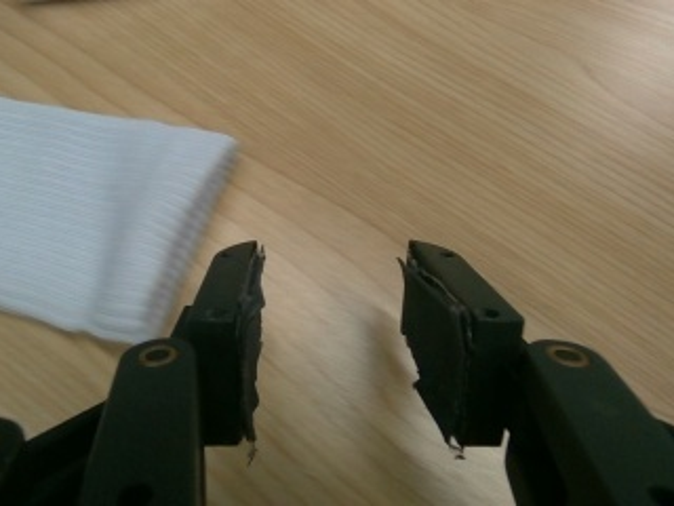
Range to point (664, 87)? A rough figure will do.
About 17 centimeters
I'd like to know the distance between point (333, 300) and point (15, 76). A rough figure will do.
About 15 centimeters
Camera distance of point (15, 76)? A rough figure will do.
About 16 centimeters
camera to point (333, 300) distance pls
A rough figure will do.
About 13 centimeters
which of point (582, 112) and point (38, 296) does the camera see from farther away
Point (582, 112)
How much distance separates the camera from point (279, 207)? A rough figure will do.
About 14 centimeters
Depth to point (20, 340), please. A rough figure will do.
About 12 centimeters
